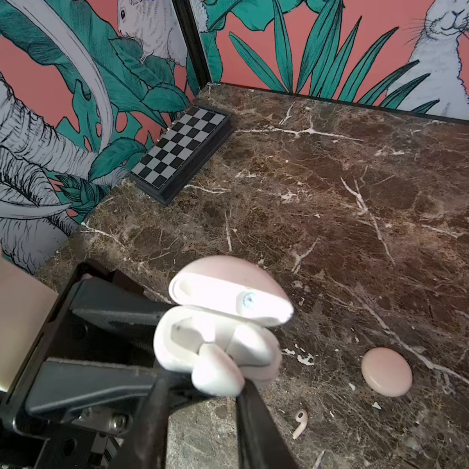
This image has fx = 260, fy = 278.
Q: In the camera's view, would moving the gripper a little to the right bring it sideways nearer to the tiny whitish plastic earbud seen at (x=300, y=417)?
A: yes
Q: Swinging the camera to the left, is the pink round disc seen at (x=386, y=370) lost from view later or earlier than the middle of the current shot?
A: earlier
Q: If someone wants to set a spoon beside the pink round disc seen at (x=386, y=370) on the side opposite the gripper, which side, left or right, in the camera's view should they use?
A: right
